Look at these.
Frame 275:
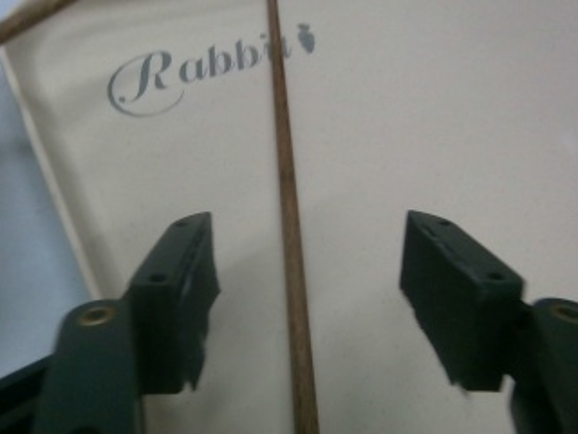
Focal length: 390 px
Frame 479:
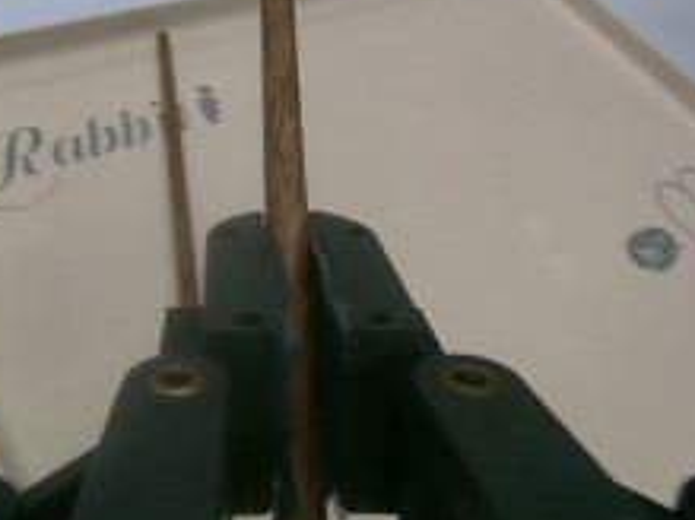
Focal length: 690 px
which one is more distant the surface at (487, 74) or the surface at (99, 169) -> the surface at (487, 74)
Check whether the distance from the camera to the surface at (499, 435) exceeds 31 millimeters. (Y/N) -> Y
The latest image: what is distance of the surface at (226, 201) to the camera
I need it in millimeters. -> 236 millimeters
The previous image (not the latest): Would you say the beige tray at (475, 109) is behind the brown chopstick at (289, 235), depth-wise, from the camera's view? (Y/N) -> Y
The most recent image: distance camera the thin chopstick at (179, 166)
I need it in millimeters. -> 234 millimeters
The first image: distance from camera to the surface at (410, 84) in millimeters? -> 191 millimeters
